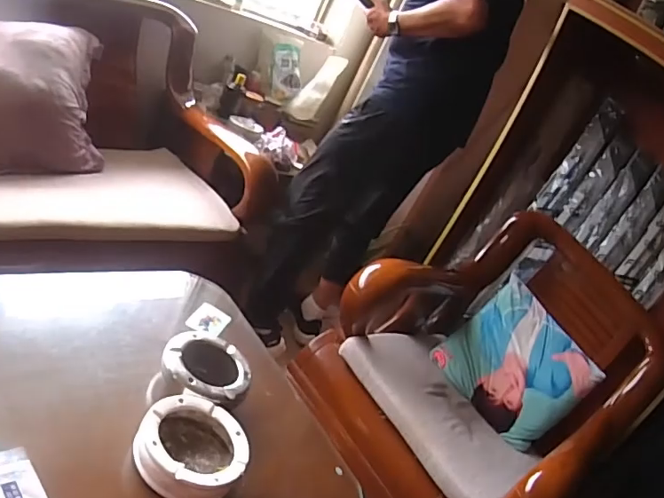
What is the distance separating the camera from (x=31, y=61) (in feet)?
3.998

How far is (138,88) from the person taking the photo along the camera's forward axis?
5.597 feet

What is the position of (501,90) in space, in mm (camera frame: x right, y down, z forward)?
(671, -596, 1946)

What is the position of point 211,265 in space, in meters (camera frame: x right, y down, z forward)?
(-0.305, 0.041, 1.368)

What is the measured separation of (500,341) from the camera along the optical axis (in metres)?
1.459

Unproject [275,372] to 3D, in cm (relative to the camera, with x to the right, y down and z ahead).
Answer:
(-9.1, 20.4, 89.2)

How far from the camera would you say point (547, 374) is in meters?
1.389

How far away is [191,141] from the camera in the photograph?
5.602ft

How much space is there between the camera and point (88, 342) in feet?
2.405

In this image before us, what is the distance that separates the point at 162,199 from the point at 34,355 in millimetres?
755

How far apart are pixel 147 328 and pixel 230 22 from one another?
1.525 meters

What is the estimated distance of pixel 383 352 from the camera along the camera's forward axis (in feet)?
4.339

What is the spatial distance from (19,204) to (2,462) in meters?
0.758

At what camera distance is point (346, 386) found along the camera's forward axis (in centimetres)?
127.6

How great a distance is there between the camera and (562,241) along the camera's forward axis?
168.3 centimetres
